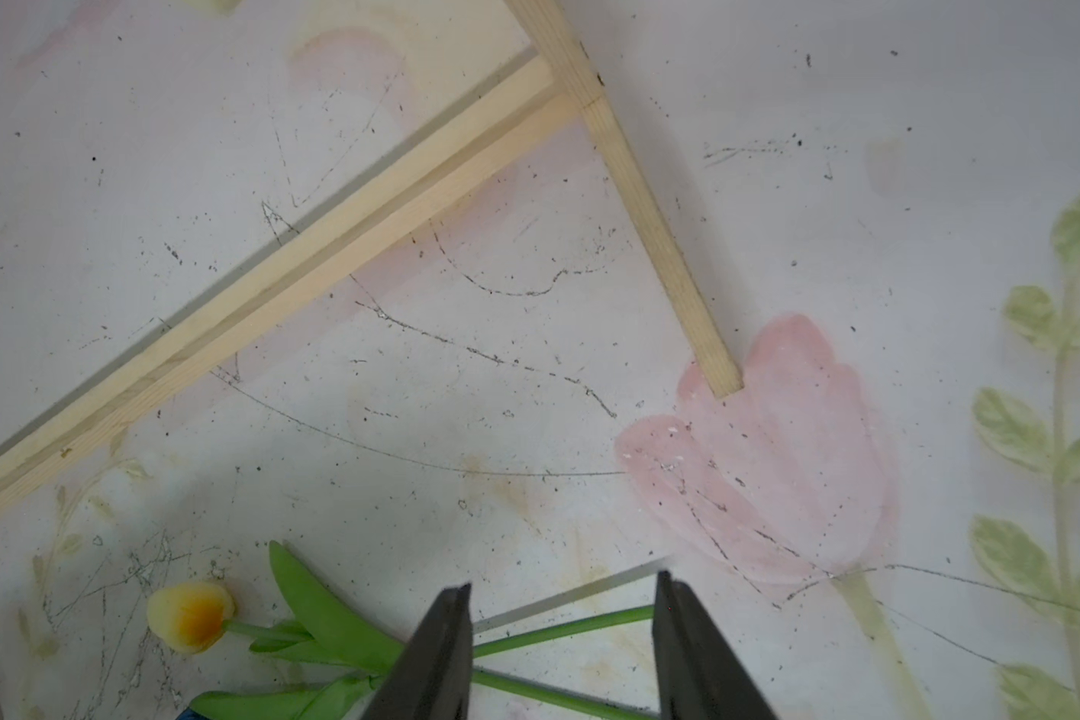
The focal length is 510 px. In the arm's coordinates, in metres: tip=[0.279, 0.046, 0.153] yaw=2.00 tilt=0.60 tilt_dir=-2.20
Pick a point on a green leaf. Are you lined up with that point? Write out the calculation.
Green leaf: at (1010, 424)
Where the gripper would land if it went straight down: (661, 460)
Error right in the image ≈ 0.127 m
Error up in the image ≈ 0.021 m
Image right, in the arm's axes = (cos(yaw), sin(yaw)) = (cos(2.00), sin(2.00)) = (-0.416, 0.909)
Image up, in the arm's axes = (-sin(yaw), cos(yaw)) = (-0.909, -0.416)
Move = error right · image right + error up · image up = 0.127 · (-0.416, 0.909) + 0.021 · (-0.909, -0.416) = (-0.072, 0.107) m
Target = tip + move = (0.279, 0.046) + (-0.072, 0.107) = (0.207, 0.153) m
Length of the move = √((-0.072)² + 0.107²) = 0.129 m
Lined up (within 0.02 m)? 0.129 ≥ 0.02, so no
